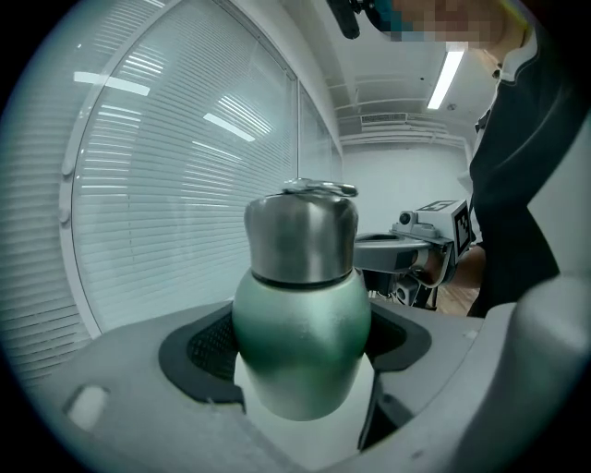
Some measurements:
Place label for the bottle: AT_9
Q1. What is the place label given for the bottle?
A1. The place label for the bottle is AT_9.

Q2. Does the spot at pixel 400,161 or the brushed steel lid at 302,236 sit farther from the camera?
A2. It's the spot at pixel 400,161.

Q3. does the spot at pixel 174,244 exceed 60 cm in distance from the camera
True or false?
A3. false

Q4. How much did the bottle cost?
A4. I can't tell the bottle's price from the photo.

Q5. How much larger is the depth of the spot at pixel 341,130 than that of the small metal bottle at 300,324?
A5. 250.4 cm.

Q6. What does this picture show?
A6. A small pale green bottle with a metal lid sits right in front of a wrist or gripper camera, with a person in dark clothing behind it in a white room.

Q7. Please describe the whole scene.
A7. A fisheye view shows a rounded green bottle with a silver lid close to the camera, between grey and black gripper parts. On the left are glass panels with white horizontal blinds, and on the right a person in dark clothing stands near another grey device with a black and white marker on it. The room has white walls and bright ceiling lights.

